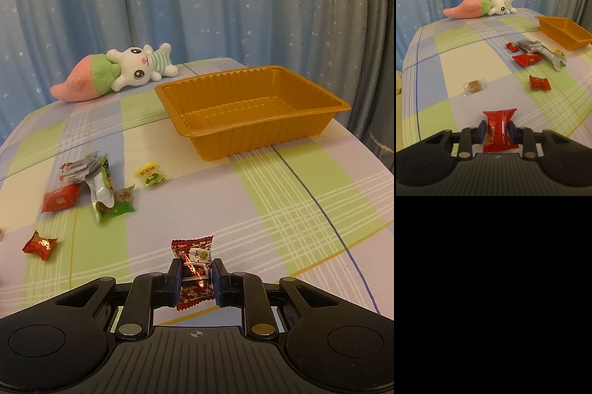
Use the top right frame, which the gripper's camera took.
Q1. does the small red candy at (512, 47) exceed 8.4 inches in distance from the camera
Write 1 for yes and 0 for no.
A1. 1

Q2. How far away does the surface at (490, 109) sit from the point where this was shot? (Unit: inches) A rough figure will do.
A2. 8 inches

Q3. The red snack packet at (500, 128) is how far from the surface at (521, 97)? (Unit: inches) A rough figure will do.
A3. 4 inches

